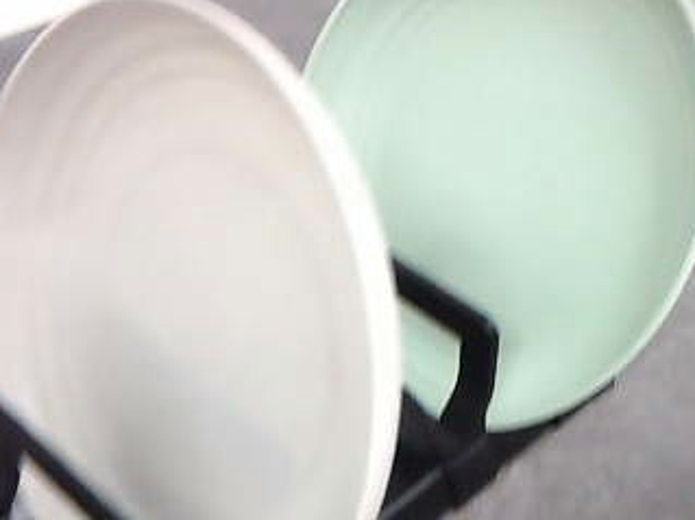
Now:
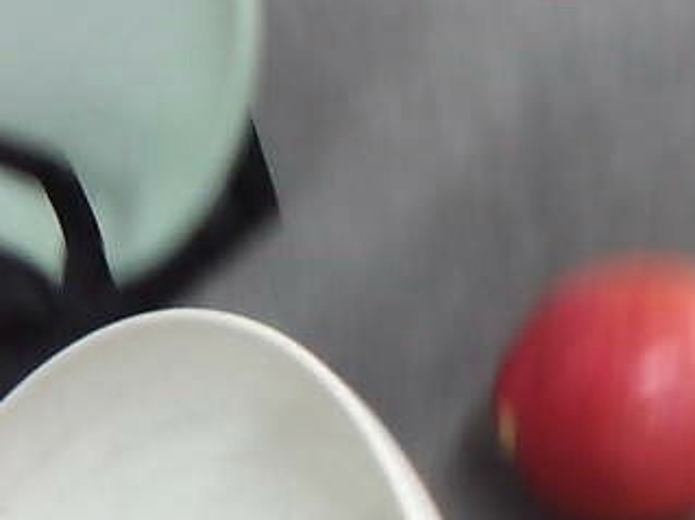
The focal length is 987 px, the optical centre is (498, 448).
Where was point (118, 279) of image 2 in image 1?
[491, 429]
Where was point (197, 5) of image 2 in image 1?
[627, 208]
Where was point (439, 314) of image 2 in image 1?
out of view
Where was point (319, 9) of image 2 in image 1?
hidden
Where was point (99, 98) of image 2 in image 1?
[497, 259]
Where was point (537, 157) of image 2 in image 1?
out of view
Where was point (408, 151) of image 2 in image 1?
out of view
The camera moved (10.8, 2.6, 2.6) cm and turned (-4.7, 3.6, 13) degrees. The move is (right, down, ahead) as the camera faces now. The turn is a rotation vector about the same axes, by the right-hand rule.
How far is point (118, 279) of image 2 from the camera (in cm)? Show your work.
Match in image 1: (491, 429)
Lens distortion: small
Corrected for the turn = (491, 429) rotated by (4.7, -3.6, -13) degrees = (416, 357)
Shift in x = 416 - 118 = 298 px
Pixels from centre = 416 - 498 = -82 px
Depth = (focal length * move right - pixels from centre * move ahead) / shift = (987 * 10.8 - (-82) * 2.6) / 298 = (10659.6 - (-213.2)) / 298 = 10872.8 / 298 = 36.5 cm
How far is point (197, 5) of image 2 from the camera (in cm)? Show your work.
Match in image 1: (627, 208)
Lens distortion: small
Corrected for the turn = (627, 208) rotated by (4.7, -3.6, -13) degrees = (500, 106)
Shift in x = 500 - 197 = 303 px
Pixels from centre = 500 - 498 = 2 px
Depth = (focal length * move right - pixels from centre * move ahead) / shift = (987 * 10.8 - 2 * 2.6) / 303 = (10659.6 - 5.2) / 303 = 10654.4 / 303 = 35.2 cm
